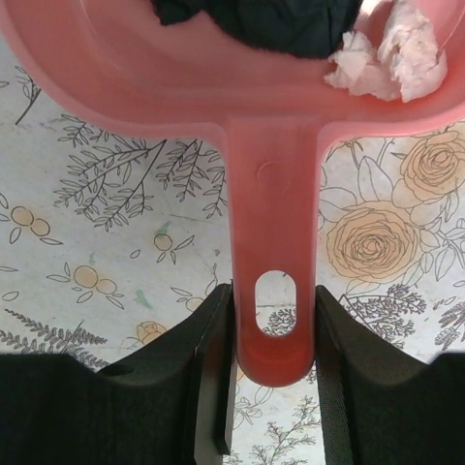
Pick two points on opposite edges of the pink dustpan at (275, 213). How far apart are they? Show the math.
Actual span ≈ 10.5 cm
Opposite edges: (275, 53), (275, 386)
Span in pixels = 386 − 53 = 333 px
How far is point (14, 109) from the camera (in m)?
0.147
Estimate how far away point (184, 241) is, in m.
0.177
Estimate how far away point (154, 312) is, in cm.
19.9
